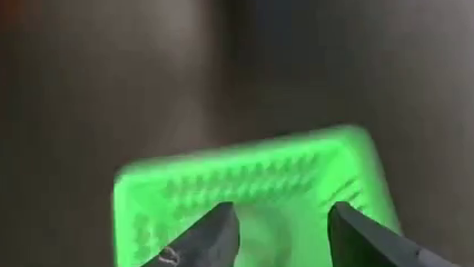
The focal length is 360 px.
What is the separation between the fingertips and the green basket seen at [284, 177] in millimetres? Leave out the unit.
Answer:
88
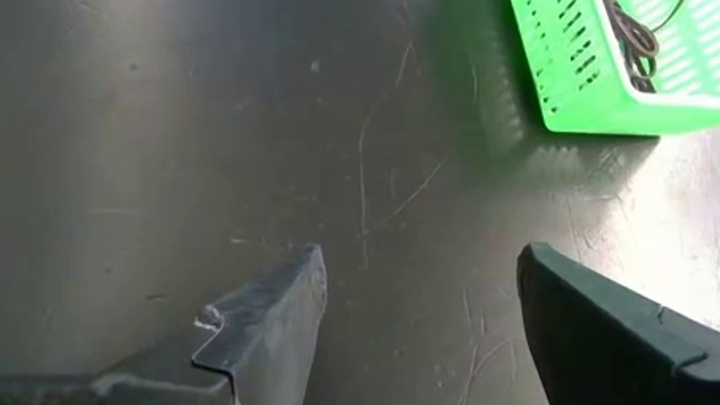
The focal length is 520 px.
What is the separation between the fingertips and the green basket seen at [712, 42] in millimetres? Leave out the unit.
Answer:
239
